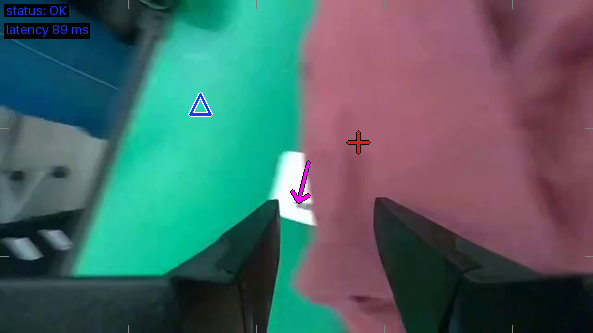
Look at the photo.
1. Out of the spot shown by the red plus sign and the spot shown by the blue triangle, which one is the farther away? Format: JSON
{"value": "spot shown by the blue triangle"}
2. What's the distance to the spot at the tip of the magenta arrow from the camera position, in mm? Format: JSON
{"value_mm": 181}
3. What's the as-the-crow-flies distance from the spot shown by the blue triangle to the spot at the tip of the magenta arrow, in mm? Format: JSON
{"value_mm": 95}
